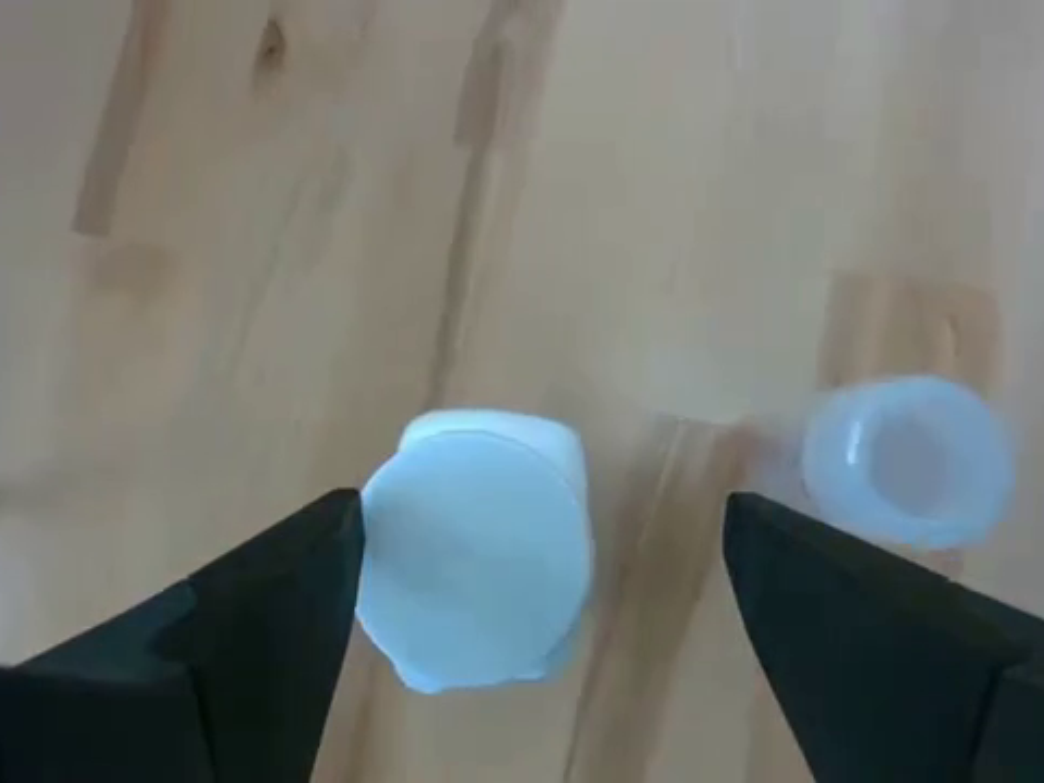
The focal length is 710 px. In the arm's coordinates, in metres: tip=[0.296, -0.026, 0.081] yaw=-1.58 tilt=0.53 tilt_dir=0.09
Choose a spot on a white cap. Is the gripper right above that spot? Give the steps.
White cap: at (477, 551)
Spot straight below the gripper: (547, 520)
Offset right in the image ≈ -0.011 m
Offset up in the image ≈ -0.005 m
Image right, in the arm's axes = (cos(yaw), sin(yaw)) = (cos(-1.58), sin(-1.58)) = (-0.009, -1.000)
Image up, in the arm's axes = (-sin(yaw), cos(yaw)) = (1.000, -0.009)
Move = offset right × image right + offset up × image up = -0.011 × (-0.009, -1.000) + (-0.005) × (1.000, -0.009) = (-0.005, 0.011) m
Target = tip + move = (0.296, -0.026) + (-0.005, 0.011) = (0.291, -0.015) m
Distance to move = √((-0.005)² + 0.011²) = 0.012 m
Lined up (within 0.02 m)? 0.012 < 0.02, so yes
